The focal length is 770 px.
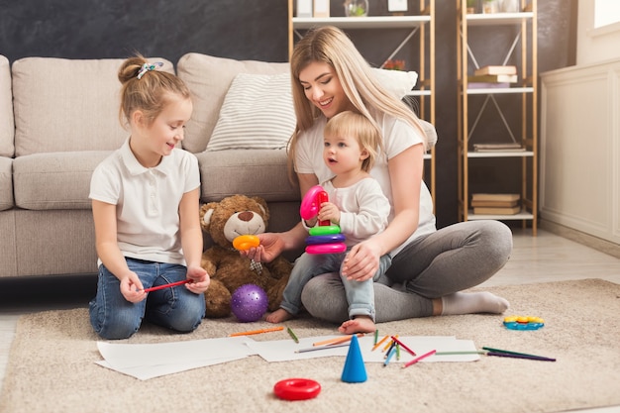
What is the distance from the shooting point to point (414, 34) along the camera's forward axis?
4145mm

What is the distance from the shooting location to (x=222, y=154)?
260cm

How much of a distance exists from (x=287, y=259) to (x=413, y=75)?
1.02m

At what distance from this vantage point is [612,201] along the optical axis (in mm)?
3307

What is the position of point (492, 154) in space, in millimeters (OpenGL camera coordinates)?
(936, 264, -3943)

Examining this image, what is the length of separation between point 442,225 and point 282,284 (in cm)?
212

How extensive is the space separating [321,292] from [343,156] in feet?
1.20

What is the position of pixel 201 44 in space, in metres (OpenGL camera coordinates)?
(-0.56, 0.84, -3.98)

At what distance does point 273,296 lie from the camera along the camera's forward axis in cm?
226

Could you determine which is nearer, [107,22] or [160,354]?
[160,354]

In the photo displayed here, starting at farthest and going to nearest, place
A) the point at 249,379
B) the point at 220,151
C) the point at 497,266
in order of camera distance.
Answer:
the point at 220,151 → the point at 497,266 → the point at 249,379

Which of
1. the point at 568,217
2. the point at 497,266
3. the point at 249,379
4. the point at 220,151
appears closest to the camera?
the point at 249,379

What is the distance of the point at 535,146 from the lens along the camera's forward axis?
395cm

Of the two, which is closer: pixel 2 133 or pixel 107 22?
pixel 2 133

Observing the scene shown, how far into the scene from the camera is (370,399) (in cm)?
144

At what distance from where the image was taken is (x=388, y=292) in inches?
81.6

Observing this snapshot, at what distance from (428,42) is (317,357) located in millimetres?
2762

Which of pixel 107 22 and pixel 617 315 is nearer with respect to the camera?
pixel 617 315

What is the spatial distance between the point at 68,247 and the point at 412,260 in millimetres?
1076

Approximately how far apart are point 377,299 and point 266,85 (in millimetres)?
1383

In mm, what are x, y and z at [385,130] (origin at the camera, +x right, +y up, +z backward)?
(212, 213, -2152)

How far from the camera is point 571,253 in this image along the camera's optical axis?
3.35 meters

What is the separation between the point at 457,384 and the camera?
152 centimetres
